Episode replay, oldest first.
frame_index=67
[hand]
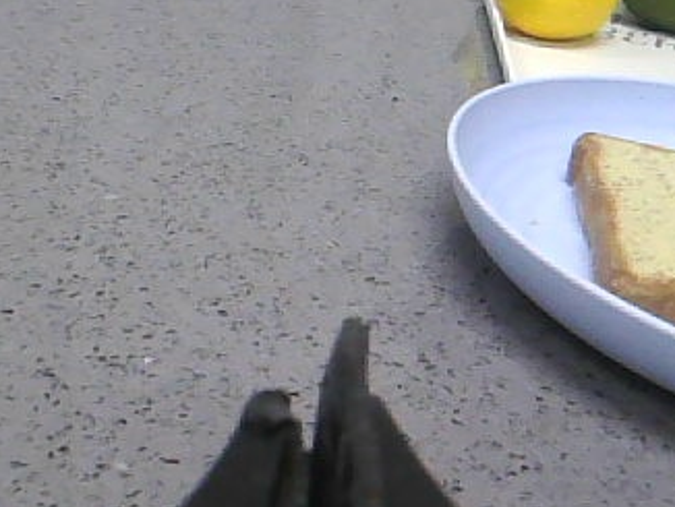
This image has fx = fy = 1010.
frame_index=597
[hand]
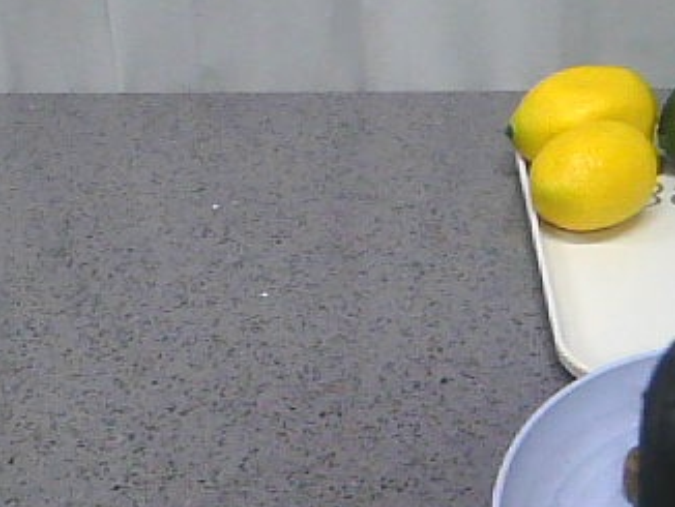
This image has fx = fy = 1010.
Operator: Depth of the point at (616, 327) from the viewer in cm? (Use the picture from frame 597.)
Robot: 47.6 cm.
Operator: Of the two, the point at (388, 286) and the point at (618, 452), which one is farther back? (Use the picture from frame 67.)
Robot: The point at (388, 286) is deeper.
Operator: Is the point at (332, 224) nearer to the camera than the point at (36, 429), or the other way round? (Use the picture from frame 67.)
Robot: The point at (36, 429) is nearer.
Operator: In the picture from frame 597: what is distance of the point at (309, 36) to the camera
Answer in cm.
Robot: Estimated at 73.1 cm.
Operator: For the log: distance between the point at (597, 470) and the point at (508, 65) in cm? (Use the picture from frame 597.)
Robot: They're about 42.1 cm apart.
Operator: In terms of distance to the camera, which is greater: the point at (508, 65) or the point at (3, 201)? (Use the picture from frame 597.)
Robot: That's the point at (508, 65).
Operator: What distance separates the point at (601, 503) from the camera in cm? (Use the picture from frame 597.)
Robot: That's 37.5 cm.
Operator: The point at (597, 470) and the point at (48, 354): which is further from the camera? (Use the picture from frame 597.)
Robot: It's the point at (48, 354).
